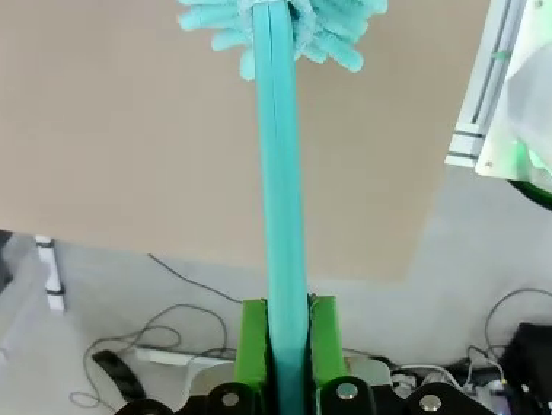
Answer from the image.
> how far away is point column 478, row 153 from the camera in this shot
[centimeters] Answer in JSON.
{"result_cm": 62.0}
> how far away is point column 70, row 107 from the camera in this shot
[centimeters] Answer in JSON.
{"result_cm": 46.2}
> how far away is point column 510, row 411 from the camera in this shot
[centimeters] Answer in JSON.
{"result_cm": 176.1}
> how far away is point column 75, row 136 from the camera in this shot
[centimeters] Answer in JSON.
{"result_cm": 47.9}
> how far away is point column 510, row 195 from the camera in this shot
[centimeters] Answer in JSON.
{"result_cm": 148.0}
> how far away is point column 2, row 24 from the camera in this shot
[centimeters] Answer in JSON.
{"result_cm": 41.5}
